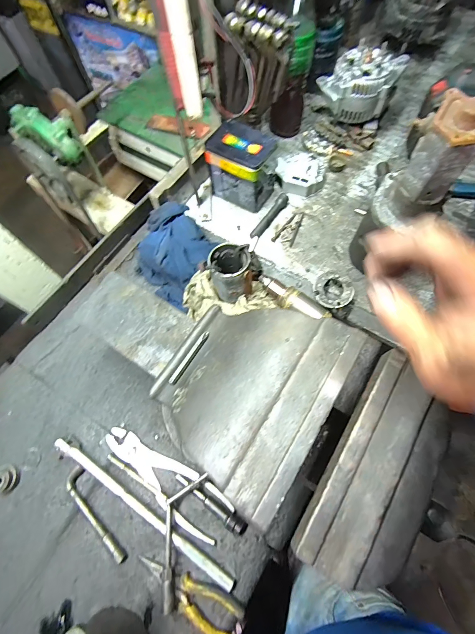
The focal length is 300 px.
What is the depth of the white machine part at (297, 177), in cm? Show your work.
Opposite edges: (275, 172), (325, 172)
Real size ~ 11.3 cm
Size in pixels = 325 - 275 = 50 px
Depth = focal length * real size / size in pixels = 300 * 11.3 / 50 = 67.8 cm
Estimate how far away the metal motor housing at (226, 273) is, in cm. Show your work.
Opposite edges: (229, 243), (229, 303)
Real size ~ 11.2 cm
Size in pixels = 303 - 243 = 60 px
Depth = focal length * real size / size in pixels = 300 * 11.2 / 60 = 56.0 cm
